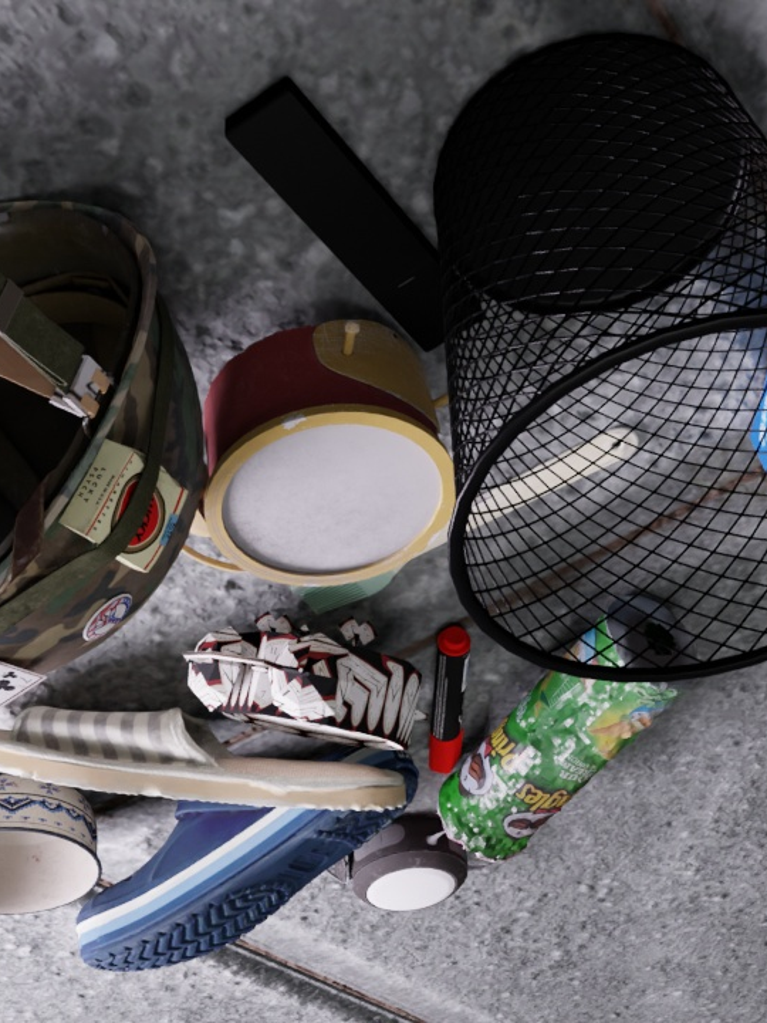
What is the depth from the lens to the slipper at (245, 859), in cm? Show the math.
Opposite edges: (90, 965), (371, 748)
Physical size across the line of sight ≈ 24.3 cm
Size in pixels = √((371 - 90)² + (965 - 748)²) = 355 px
Focal length ≈ 1300 px
Depth = focal length × physical size / size in pixels = 1300 × 24.3 / 355 = 89.0 cm
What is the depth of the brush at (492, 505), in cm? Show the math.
Opposite edges: (304, 607), (626, 432)
Physical size across the line of sight ≈ 20.7 cm
Size in pixels = √((626 - 304)² + (607 - 432)²) = 366 px
Depth = focal length × physical size / size in pixels = 1300 × 20.7 / 366 = 73.5 cm
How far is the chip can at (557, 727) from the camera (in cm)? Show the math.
Opposite edges: (449, 838), (633, 658)
Physical size across the line of sight ≈ 17.0 cm
Size in pixels = √((633 - 449)² + (838 - 658)²) = 257 px
Depth = focal length × physical size / size in pixels = 1300 × 17.0 / 257 = 86.0 cm
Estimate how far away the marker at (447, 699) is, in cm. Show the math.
Opposite edges: (454, 625), (443, 775)
Physical size across the line of sight ≈ 9.9 cm
Size in pixels = √((454 - 443)² + (775 - 625)²) = 150 px
Depth = focal length × physical size / size in pixels = 1300 × 9.9 / 150 = 85.8 cm
